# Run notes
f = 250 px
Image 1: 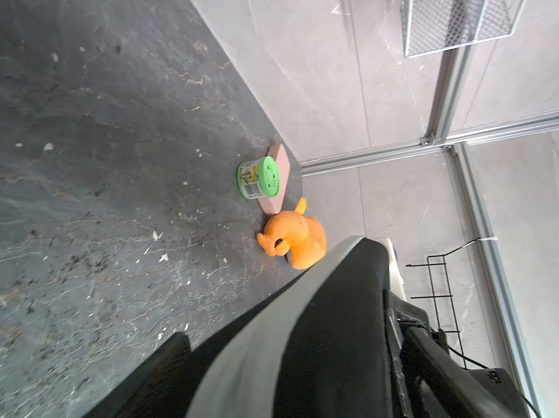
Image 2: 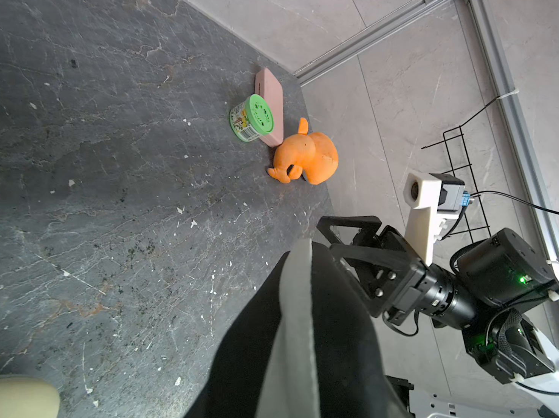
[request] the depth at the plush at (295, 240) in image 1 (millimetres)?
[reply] 548 mm
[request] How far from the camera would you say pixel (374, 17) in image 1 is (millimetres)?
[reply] 417 mm
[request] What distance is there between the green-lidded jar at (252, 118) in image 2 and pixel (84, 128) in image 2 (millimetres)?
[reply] 233 mm
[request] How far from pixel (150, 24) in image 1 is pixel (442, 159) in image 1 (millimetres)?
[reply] 756 mm
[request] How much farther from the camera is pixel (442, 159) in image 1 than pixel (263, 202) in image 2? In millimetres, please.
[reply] 227 mm
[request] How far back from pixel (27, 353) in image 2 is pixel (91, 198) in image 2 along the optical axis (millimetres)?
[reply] 56 mm
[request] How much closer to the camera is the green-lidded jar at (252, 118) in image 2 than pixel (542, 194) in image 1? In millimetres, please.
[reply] 158 mm
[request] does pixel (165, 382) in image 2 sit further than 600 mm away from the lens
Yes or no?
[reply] no
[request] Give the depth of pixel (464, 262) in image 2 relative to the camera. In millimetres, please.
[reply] 268 mm
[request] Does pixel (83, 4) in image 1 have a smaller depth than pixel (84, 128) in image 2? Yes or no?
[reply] yes
